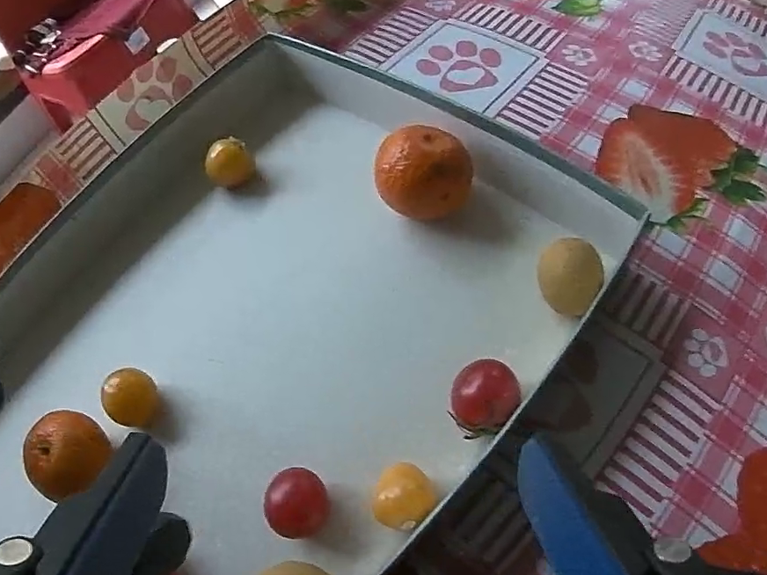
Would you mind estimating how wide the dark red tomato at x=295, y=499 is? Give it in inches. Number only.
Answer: 0.8
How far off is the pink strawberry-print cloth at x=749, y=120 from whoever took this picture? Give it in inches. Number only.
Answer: 8.1
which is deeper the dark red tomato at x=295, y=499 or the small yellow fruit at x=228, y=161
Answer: small yellow fruit
